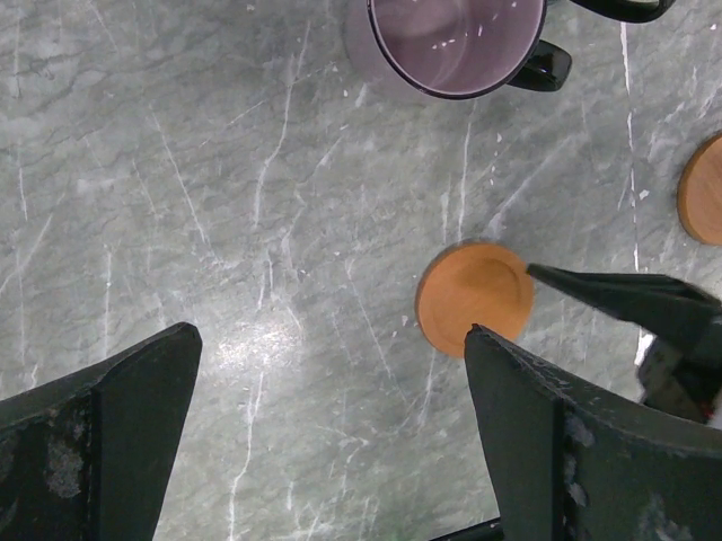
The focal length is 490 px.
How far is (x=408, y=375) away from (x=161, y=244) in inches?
7.99

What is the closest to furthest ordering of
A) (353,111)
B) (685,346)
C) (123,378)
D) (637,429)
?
(637,429), (123,378), (685,346), (353,111)

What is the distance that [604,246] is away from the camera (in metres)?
0.379

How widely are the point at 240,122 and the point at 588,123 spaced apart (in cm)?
24.2

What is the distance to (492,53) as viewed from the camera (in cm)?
27.0

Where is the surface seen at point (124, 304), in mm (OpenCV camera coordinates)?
(-157, 23, 319)

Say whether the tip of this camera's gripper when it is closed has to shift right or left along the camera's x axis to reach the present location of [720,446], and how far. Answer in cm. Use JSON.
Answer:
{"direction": "right", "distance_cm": 5.3}

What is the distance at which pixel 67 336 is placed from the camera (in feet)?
1.039

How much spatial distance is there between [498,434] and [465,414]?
0.293 metres

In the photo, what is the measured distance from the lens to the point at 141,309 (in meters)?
0.322

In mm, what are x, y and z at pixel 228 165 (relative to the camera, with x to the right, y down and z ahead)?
(-85, -67, 309)

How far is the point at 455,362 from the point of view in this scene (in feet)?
1.247

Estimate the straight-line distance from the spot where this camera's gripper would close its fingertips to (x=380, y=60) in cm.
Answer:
15.4

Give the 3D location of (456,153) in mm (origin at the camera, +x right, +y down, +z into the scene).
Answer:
(65, -80, 336)

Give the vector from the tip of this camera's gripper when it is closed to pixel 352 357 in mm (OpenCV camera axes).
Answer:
(4, 46, 213)

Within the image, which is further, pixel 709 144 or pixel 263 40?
pixel 709 144

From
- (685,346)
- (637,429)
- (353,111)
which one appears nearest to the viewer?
(637,429)

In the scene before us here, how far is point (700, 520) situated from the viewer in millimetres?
55

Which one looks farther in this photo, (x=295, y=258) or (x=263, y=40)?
(x=295, y=258)

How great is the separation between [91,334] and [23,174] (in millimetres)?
109

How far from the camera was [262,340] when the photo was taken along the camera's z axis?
0.344 m

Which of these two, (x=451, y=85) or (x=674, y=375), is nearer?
(x=674, y=375)

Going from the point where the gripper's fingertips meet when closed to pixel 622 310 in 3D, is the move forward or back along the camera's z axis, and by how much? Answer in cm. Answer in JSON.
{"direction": "forward", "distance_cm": 9.6}

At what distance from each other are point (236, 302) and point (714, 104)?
1.242ft

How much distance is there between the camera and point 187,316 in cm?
32.9

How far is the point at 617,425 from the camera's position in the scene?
7.3 centimetres

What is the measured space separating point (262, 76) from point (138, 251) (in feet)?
0.450
